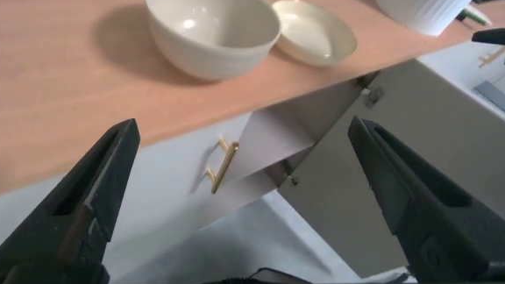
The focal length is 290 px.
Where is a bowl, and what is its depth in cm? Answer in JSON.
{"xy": [214, 22], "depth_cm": 37.0}
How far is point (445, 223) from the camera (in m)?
0.071
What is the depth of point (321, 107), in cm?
77.4
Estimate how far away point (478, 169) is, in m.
0.537
